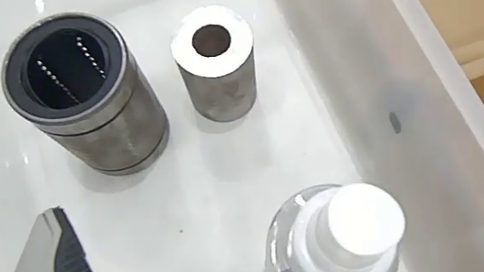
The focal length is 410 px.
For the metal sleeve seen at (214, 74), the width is 3.4cm.
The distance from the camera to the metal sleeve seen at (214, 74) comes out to 18.4cm.
